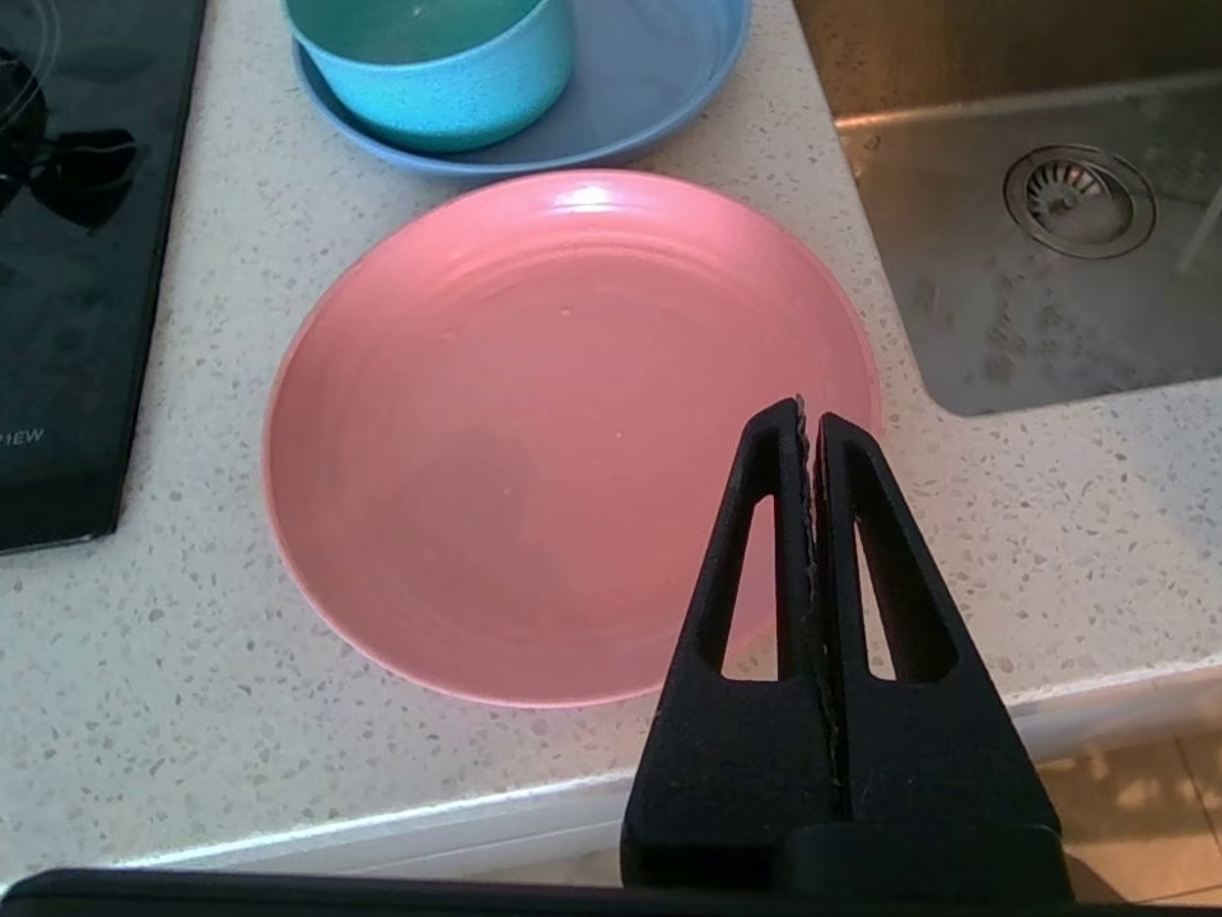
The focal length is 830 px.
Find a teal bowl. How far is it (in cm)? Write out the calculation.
Location: (438, 78)
Edge pixels: (320, 77), (570, 77)
Span in the image = 570 − 320 = 250 px
Physical span ≈ 10.0 cm
Distance = focal length × physical span ÷ span in the image = 830 × 10.0 ÷ 250 = 33.2 cm
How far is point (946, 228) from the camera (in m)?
0.64
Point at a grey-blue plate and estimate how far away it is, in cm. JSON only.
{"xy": [653, 88], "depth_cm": 37.8}
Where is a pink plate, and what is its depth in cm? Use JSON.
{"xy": [514, 432], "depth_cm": 30.0}
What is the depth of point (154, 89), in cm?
37.6
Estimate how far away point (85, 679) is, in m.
0.26
